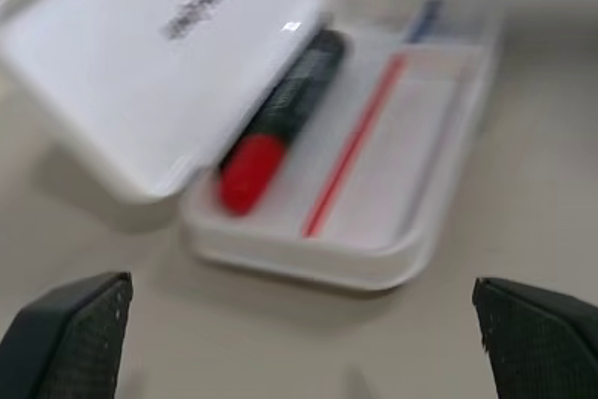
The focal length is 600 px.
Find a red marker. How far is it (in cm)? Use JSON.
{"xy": [251, 166], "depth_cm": 23.0}
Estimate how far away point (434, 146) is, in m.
0.24
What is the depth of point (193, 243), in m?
0.23
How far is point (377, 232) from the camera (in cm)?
21.4
